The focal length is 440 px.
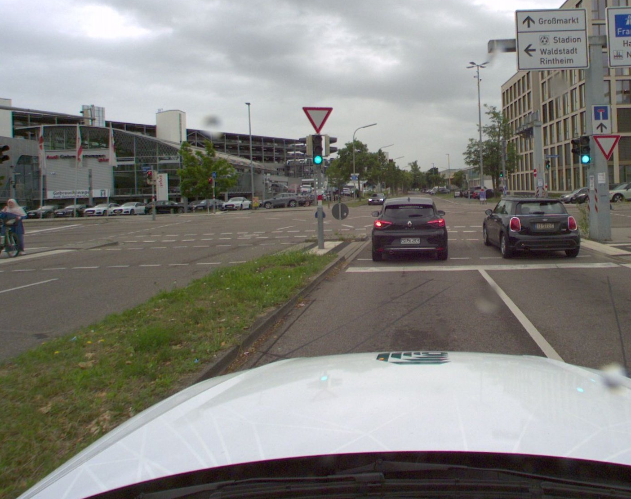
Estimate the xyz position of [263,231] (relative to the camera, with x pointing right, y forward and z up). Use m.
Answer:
(-2.08, 19.83, 0.86)

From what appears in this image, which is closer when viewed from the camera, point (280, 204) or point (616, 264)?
point (616, 264)

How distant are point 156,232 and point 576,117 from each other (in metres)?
53.8

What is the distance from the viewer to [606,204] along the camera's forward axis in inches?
978

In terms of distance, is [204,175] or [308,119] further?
[204,175]

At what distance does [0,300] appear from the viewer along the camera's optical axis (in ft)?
26.9

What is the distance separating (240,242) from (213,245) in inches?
36.5

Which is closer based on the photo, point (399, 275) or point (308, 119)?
point (399, 275)

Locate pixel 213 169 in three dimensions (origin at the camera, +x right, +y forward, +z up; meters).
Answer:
(-9.19, 43.18, 7.55)

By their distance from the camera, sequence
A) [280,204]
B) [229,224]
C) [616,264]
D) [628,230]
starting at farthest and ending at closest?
[280,204] → [229,224] → [628,230] → [616,264]

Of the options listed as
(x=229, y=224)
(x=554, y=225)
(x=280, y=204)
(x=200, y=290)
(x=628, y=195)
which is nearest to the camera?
(x=200, y=290)

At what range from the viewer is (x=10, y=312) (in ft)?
23.8

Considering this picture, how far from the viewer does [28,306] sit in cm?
757

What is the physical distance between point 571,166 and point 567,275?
5634cm

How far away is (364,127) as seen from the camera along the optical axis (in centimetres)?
4999

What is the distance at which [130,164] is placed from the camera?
6424 cm

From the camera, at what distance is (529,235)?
345 inches

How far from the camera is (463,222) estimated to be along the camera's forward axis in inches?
753

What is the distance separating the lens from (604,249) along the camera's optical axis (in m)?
9.79

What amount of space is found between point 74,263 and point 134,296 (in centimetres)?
569

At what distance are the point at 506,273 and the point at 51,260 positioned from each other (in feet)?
39.4

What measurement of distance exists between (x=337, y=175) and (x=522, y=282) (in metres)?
59.3

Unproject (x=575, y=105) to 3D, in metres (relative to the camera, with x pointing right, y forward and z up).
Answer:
(34.93, 51.24, 18.69)
